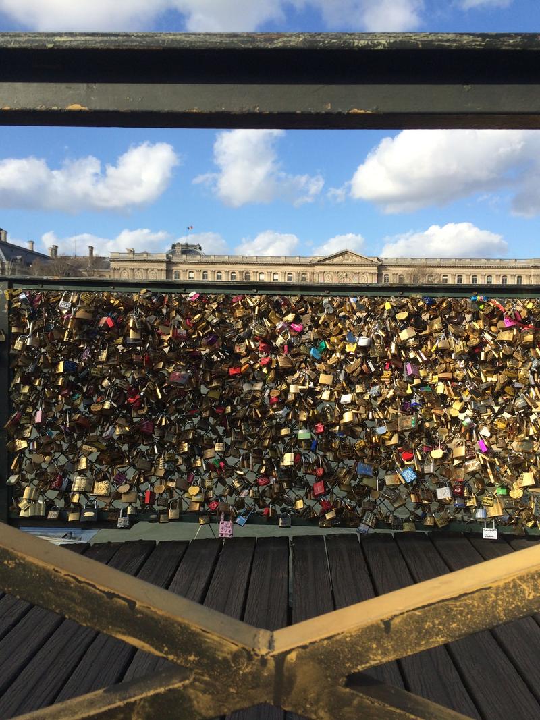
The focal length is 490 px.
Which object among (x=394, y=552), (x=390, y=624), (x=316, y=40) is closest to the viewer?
(x=390, y=624)

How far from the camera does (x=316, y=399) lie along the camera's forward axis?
110 inches

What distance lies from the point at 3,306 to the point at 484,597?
2.85 metres

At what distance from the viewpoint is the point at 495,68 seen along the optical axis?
3.13ft

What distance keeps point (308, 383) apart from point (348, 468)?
1.74 feet

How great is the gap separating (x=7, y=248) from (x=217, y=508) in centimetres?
8512

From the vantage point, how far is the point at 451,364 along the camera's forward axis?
9.12 feet

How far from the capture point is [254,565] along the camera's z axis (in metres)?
2.30

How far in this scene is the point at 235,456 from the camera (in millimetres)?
2768

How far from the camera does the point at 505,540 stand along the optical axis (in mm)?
2639

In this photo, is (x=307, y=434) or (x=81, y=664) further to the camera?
(x=307, y=434)

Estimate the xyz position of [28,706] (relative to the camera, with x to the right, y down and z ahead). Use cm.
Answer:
(-70, 100, 143)

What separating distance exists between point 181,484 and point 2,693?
1.37m

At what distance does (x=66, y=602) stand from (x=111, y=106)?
90 cm

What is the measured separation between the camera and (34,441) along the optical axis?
282 cm

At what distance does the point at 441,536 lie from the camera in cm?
264

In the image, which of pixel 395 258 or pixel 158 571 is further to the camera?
pixel 395 258

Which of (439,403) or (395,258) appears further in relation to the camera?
(395,258)

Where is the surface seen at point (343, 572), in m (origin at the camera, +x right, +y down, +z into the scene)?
(0.33, 0.96, 2.22)

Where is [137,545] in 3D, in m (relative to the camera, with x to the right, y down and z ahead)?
(-0.67, 0.93, 2.49)

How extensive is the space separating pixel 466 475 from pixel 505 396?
0.50 metres

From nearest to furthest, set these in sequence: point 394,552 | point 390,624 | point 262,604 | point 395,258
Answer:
1. point 390,624
2. point 262,604
3. point 394,552
4. point 395,258

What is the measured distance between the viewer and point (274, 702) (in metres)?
0.76
